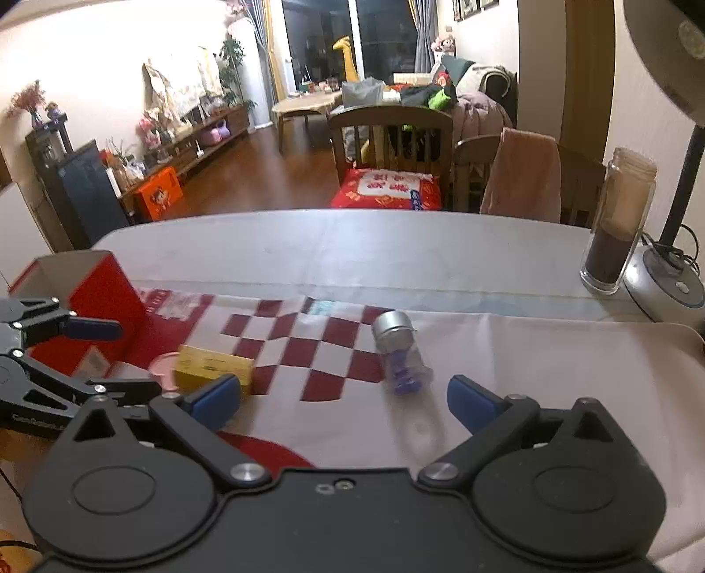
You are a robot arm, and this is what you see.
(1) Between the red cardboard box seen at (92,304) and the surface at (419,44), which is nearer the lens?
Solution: The red cardboard box seen at (92,304).
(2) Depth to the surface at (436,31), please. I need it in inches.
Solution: 121.2 inches.
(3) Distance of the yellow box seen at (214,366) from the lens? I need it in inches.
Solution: 10.7 inches.
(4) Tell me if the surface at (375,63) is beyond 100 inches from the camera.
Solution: Yes.
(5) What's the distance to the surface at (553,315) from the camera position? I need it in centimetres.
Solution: 31.3 centimetres.
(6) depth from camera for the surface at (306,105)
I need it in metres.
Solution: 2.836 metres.
